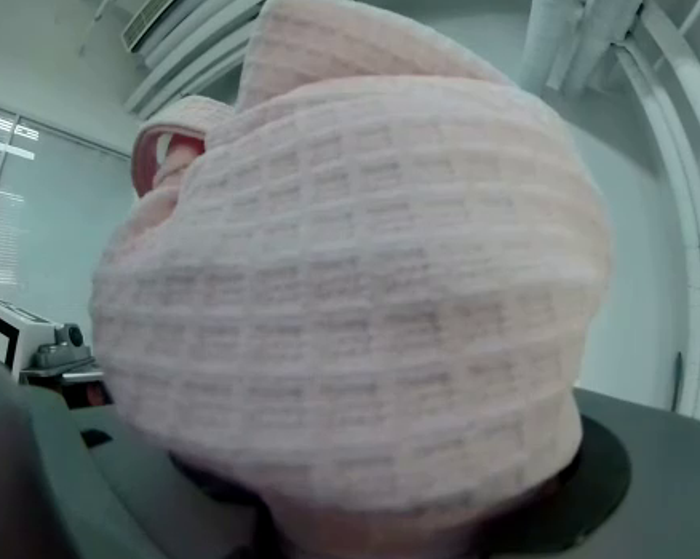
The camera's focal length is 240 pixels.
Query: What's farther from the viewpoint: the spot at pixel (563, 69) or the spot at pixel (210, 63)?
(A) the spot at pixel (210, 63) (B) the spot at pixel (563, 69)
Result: (A) the spot at pixel (210, 63)
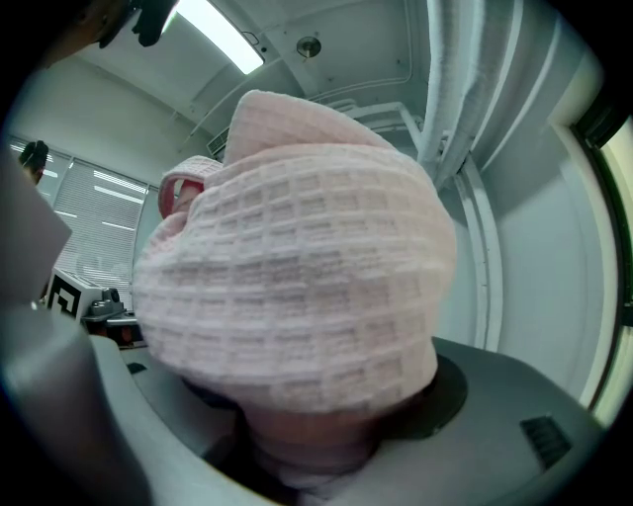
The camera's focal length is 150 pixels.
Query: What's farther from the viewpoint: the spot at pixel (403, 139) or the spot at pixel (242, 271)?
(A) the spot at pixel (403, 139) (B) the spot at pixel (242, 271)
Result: (A) the spot at pixel (403, 139)
